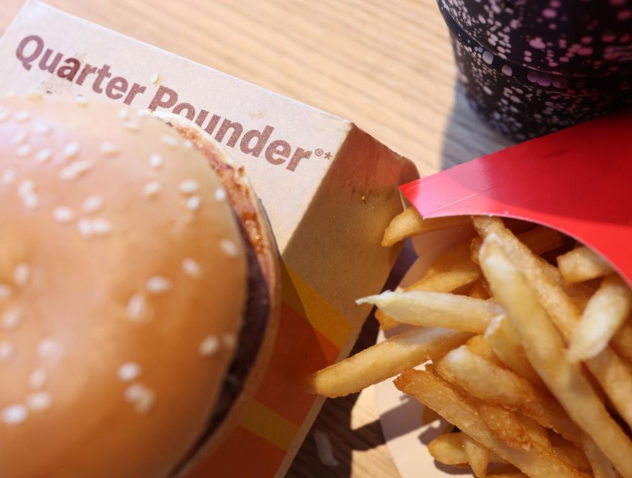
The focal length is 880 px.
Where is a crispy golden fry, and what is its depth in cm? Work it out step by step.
Location: (384, 361)
Opposite edges: (308, 389), (468, 333)
Span in pixels = sqrt((468 - 308)^2 + (389 - 333)^2) = 170 px
True span: about 5.0 cm
Depth = focal length * true span / span in pixels = 880 * 5.0 / 170 = 25.9 cm
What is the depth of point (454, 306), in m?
0.247
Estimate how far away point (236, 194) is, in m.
0.250
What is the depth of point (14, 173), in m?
0.226
